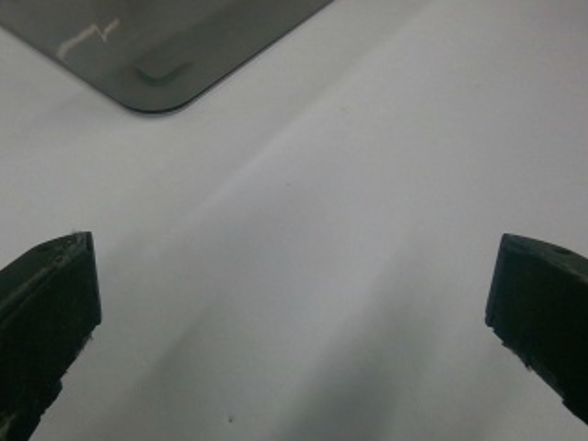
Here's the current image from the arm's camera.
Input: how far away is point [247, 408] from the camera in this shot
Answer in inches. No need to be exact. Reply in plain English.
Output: Point [247, 408] lies at roughly 4 in from the camera.
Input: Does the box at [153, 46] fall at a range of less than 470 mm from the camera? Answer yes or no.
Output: Yes.
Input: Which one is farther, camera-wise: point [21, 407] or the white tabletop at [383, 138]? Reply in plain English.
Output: Ranking point [21, 407] and the white tabletop at [383, 138] by depth, the farther comes out as the white tabletop at [383, 138].
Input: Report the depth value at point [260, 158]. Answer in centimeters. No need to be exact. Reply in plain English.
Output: In this image, the depth of point [260, 158] is roughly 16 cm.
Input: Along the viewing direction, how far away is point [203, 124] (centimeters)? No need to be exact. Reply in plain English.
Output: Seen from the camera, point [203, 124] lies at a depth of 17 cm.
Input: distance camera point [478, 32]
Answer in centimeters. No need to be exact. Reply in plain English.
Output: Point [478, 32] has a depth from the camera of 23 cm.
